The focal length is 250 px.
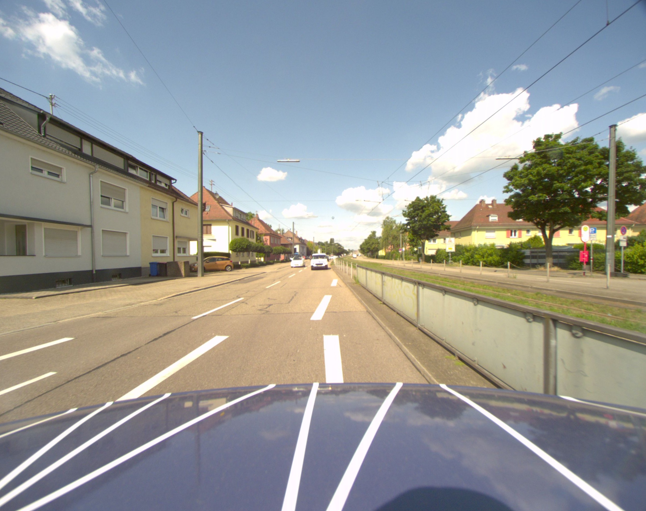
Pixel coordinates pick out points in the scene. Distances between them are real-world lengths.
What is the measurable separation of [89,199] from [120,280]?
509cm

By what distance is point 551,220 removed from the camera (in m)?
21.5

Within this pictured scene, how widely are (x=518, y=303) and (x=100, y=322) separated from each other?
13705 mm

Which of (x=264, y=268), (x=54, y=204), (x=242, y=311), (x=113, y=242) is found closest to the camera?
(x=242, y=311)

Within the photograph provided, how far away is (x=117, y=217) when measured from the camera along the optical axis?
601 inches

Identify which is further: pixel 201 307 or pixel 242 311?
pixel 201 307

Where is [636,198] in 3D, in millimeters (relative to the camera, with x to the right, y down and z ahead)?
(23356, -4239, 19188)

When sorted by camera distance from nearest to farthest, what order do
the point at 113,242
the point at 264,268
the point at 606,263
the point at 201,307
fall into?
the point at 201,307
the point at 113,242
the point at 606,263
the point at 264,268

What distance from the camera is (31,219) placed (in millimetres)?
10654

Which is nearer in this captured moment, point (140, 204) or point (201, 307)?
point (201, 307)

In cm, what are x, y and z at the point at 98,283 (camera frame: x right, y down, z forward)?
(-1295, 160, 1381)

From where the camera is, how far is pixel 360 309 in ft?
25.0

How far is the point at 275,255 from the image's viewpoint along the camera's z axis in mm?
61922

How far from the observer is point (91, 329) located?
6017 millimetres

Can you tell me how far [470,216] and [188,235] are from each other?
156 feet

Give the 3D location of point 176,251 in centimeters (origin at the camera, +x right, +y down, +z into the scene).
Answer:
(-1297, -37, 2139)

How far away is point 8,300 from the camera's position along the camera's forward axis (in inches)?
354

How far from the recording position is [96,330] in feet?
19.6

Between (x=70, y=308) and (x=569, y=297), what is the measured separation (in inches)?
715

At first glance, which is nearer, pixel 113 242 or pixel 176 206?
pixel 113 242

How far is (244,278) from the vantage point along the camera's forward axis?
60.1ft

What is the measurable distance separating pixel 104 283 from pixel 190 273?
7.56m

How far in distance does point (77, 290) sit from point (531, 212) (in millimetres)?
31850
